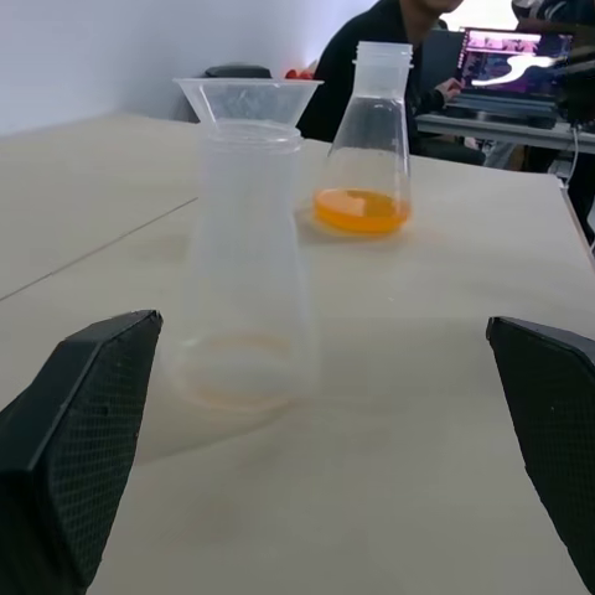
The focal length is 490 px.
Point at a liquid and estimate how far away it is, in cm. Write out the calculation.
Location: (360, 211)
Edge pixels: (314, 207), (409, 215)
Span in the image = sqrt((409 - 314)^2 + (215 - 207)^2) = 95 px
Real span: about 8.8 cm
Distance = focal length * real span / span in the image = 490 * 8.8 / 95 = 45.4 cm
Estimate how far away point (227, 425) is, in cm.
23.0
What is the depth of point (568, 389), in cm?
7.4
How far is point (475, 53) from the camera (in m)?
1.26
